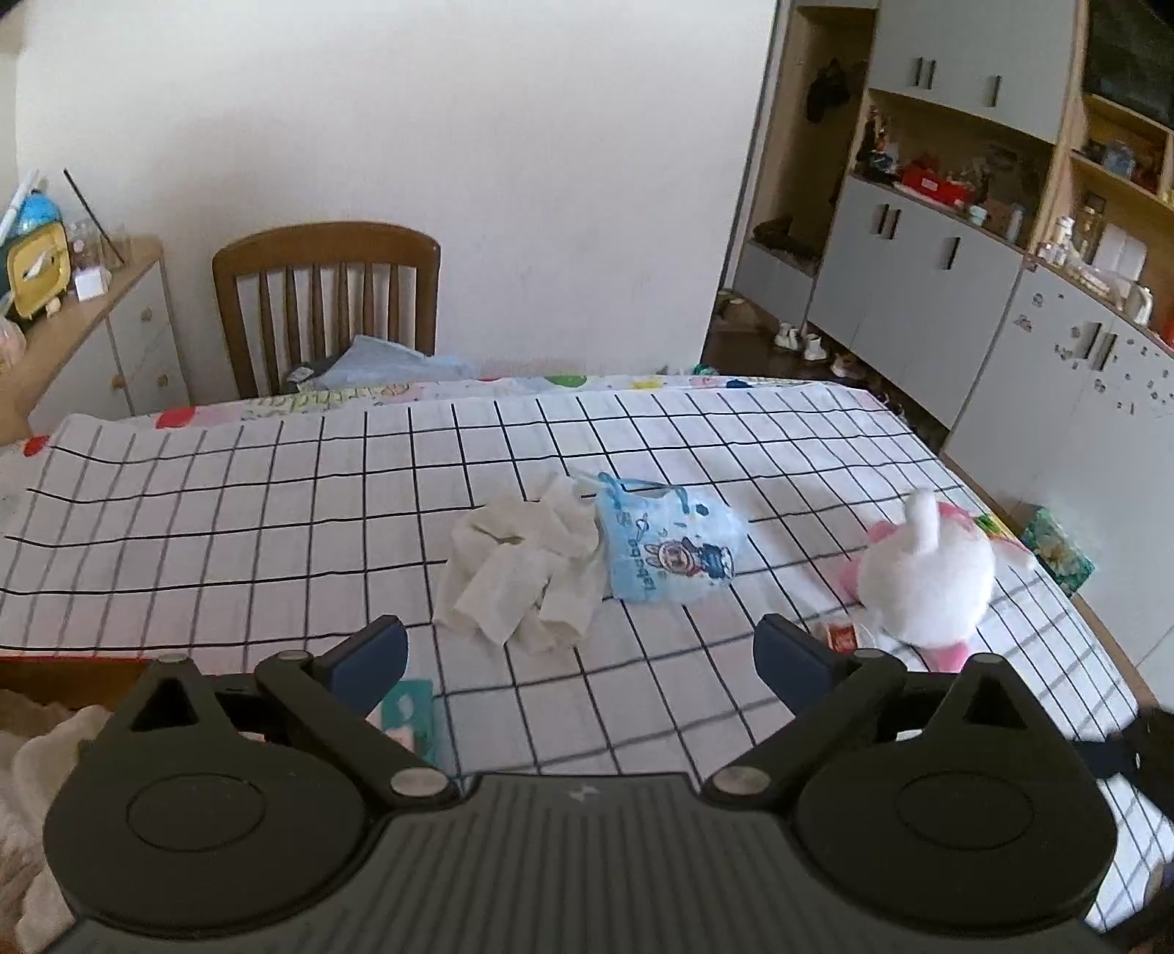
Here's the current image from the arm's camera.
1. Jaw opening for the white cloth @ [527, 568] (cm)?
9.7
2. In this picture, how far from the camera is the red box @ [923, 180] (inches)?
66.4
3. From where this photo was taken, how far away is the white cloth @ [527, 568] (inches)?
12.5
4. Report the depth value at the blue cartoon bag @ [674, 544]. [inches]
14.2
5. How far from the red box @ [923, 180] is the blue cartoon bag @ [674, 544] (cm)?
230.6
